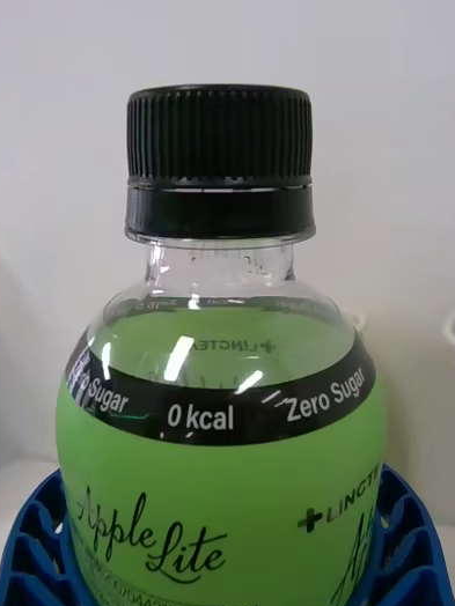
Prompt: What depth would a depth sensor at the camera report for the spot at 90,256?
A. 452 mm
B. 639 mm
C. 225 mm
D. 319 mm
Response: B.

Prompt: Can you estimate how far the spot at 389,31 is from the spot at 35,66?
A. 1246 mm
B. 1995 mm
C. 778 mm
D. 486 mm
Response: D.

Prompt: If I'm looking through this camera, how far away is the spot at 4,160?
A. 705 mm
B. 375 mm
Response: A.

